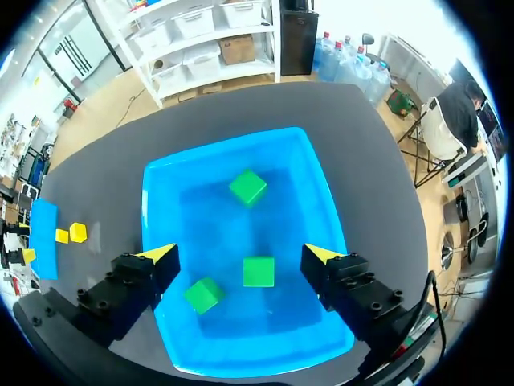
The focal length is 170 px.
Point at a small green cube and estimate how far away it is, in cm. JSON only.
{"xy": [249, 186], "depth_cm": 17.9}
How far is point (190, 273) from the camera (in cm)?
18.3
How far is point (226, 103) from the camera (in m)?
0.276
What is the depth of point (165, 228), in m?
0.169
